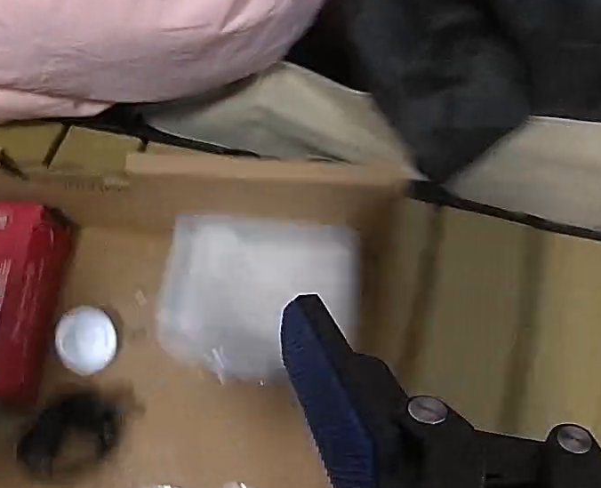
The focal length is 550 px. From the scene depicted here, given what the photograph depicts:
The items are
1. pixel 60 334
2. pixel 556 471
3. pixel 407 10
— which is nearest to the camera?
pixel 556 471

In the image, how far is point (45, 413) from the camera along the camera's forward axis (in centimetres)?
23.6

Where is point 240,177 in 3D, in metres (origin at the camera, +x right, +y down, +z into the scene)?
(-0.025, -0.028, 0.226)

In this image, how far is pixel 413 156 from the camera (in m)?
0.29

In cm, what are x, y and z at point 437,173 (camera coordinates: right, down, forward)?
(7.6, -3.5, 28.9)

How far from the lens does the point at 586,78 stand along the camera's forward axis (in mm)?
236

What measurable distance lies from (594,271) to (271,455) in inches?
7.61

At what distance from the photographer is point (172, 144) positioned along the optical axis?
0.32 m

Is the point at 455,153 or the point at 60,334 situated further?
the point at 455,153

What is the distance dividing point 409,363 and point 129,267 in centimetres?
15.1

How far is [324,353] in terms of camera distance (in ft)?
0.33

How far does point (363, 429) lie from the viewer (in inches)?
3.28

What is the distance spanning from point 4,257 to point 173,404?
0.365 ft

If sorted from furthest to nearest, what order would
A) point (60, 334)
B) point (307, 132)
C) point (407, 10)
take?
1. point (307, 132)
2. point (407, 10)
3. point (60, 334)

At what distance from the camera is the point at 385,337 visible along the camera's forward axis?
265 millimetres

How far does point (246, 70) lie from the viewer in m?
0.28

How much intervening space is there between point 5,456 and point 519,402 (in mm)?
255

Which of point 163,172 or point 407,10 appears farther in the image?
point 407,10

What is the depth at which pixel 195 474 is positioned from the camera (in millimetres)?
235

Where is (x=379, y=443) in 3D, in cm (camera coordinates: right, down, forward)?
(1.4, 3.1, 8.1)

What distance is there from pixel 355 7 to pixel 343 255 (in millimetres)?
139

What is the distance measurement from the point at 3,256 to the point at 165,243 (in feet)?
0.28

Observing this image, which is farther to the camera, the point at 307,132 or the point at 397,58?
the point at 307,132
